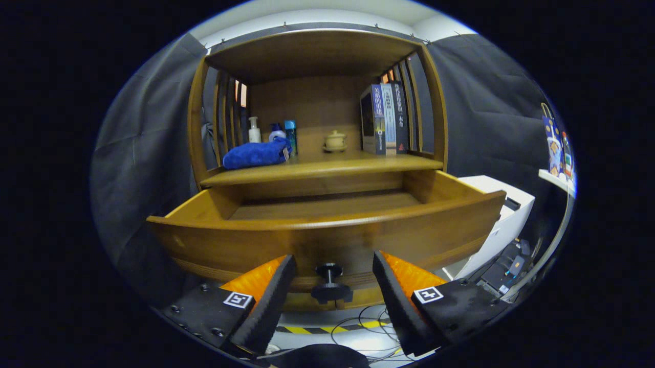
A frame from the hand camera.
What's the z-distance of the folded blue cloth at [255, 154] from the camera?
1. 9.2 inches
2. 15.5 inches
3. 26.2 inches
2.
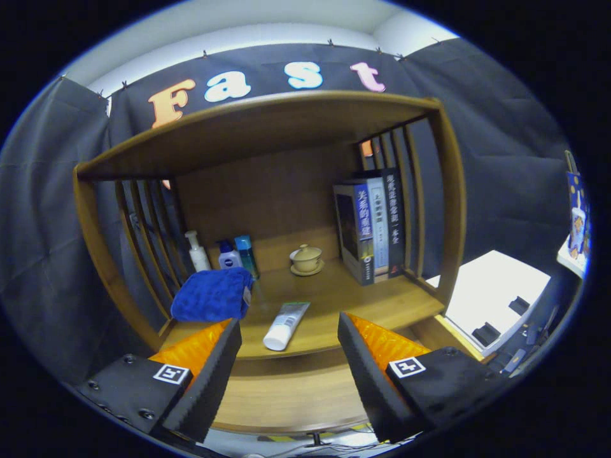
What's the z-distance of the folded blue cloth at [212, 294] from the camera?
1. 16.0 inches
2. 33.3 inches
1.
